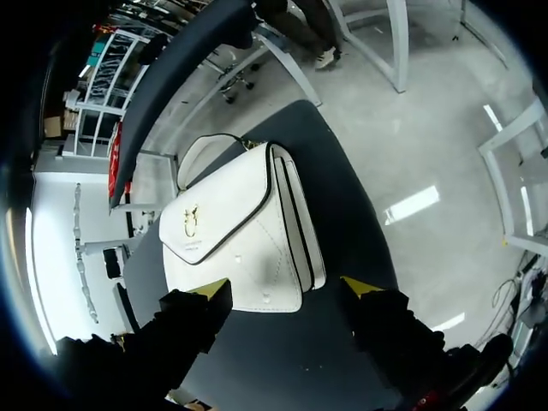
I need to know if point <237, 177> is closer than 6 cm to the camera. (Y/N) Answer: N
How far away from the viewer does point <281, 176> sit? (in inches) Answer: 5.2
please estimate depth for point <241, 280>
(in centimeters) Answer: 13.2
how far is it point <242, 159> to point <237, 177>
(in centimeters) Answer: 1.5
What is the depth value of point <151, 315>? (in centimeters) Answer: 43.9
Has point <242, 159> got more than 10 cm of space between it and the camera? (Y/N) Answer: Y
